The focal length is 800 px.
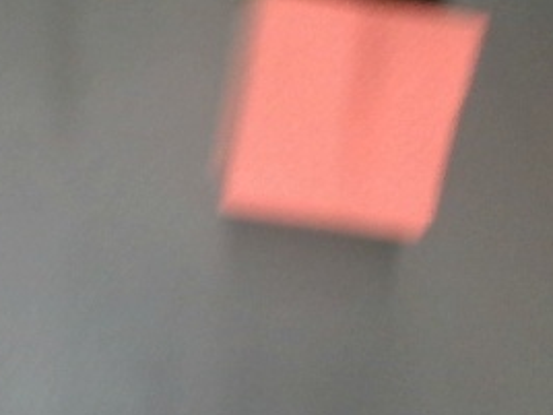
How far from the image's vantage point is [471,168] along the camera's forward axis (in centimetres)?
30.3

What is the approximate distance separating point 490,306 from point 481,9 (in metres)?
0.108

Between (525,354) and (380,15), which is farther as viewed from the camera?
(525,354)

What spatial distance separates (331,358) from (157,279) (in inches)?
2.92

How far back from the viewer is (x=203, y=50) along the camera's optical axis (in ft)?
0.920

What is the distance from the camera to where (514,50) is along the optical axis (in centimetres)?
29.5

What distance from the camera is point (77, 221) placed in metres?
0.288

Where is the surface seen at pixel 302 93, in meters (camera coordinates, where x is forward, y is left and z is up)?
(0.224, -0.006, 0.030)

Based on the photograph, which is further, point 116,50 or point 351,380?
point 351,380

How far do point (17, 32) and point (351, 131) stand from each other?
0.123 meters

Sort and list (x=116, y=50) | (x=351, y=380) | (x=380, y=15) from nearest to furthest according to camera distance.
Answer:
(x=380, y=15) → (x=116, y=50) → (x=351, y=380)

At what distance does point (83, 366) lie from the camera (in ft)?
0.989

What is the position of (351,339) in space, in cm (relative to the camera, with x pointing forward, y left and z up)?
(31.3, -2.8, -5.1)

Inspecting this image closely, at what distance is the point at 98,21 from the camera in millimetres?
273

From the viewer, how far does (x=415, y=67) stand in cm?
22.7

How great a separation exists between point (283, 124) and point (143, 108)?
0.249ft

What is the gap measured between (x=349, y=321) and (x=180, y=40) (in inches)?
4.80

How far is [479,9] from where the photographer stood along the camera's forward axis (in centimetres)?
29.0

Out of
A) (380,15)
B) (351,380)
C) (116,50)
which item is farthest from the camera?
(351,380)

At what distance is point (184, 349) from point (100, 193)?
0.227 feet

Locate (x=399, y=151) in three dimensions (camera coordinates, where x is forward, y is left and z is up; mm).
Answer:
(232, -33, 15)

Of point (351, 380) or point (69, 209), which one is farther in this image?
point (351, 380)

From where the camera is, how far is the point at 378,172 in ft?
0.763
